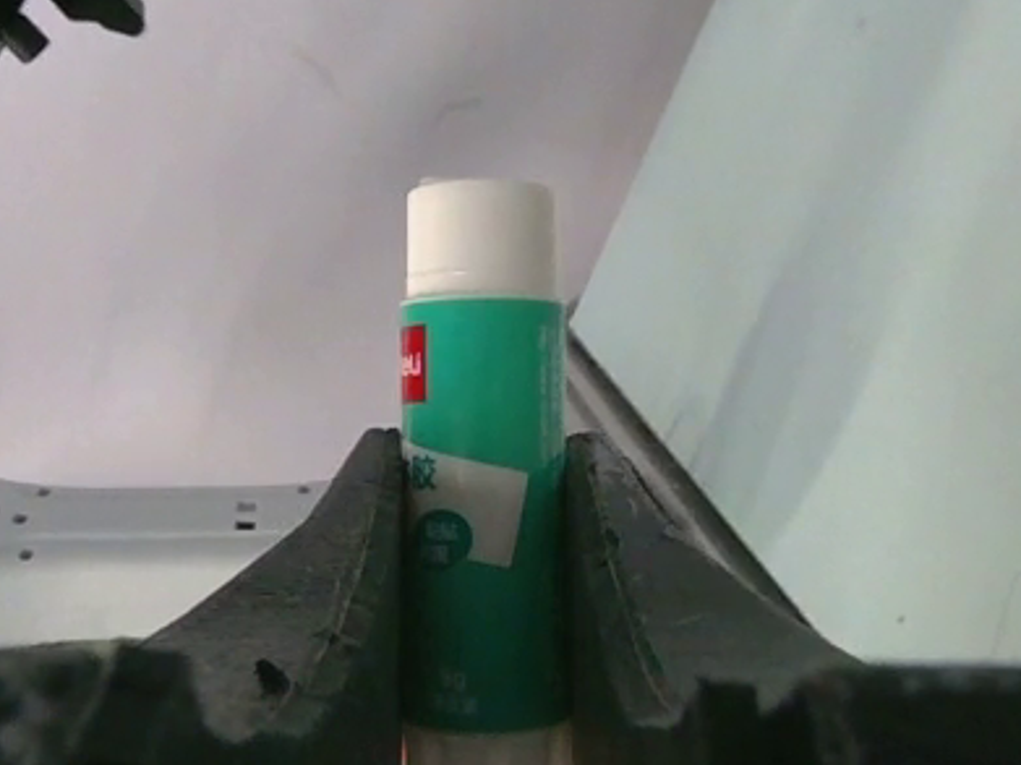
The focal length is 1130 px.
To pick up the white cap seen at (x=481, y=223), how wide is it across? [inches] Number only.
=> 0.7
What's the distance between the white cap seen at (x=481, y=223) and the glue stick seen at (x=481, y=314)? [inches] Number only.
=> 0.4
